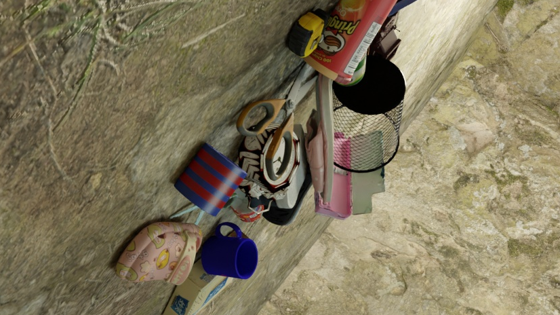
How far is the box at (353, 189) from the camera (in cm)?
141.0
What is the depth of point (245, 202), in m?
1.192
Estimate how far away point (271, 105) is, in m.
0.992
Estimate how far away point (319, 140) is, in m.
1.170
